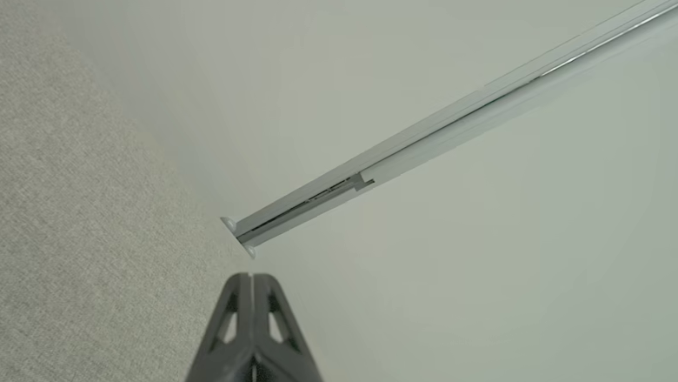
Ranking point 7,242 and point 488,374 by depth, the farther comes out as point 488,374.
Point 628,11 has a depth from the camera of 0.746 metres.
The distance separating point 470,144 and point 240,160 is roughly 0.404 metres.
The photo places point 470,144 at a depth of 0.803 metres.
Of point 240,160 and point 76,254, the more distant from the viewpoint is point 240,160.
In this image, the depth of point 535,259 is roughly 0.920 metres.
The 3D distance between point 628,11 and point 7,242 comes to 0.868 metres.
